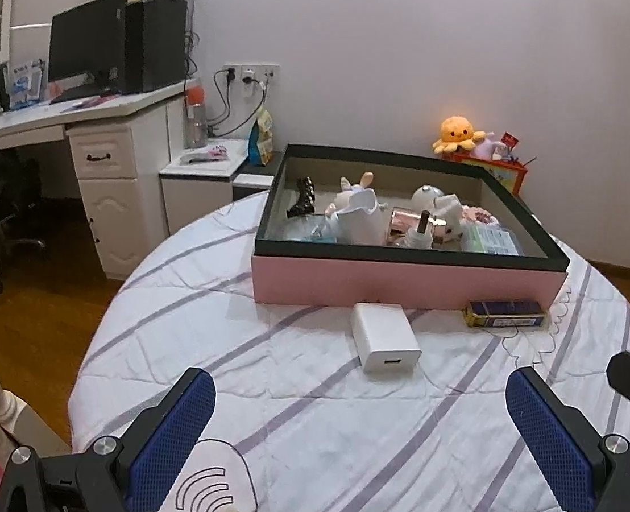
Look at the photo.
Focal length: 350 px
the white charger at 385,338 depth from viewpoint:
9 in
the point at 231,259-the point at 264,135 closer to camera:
The point at 231,259
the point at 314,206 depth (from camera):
16 in
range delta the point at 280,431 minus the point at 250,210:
-9 in
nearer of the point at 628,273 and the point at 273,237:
The point at 273,237
